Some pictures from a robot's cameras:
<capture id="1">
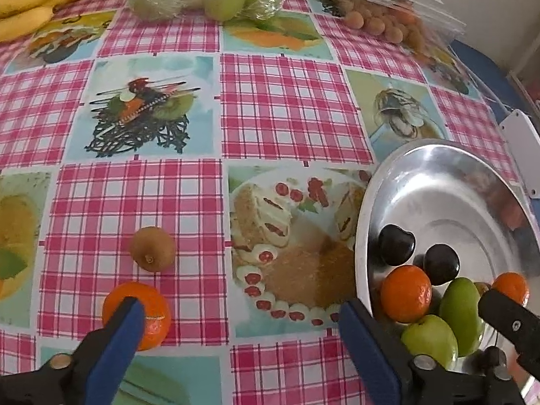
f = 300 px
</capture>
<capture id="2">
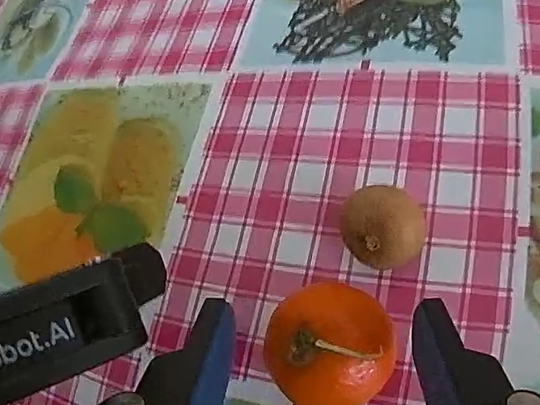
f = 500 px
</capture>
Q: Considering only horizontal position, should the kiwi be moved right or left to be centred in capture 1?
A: right
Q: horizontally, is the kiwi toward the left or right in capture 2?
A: right
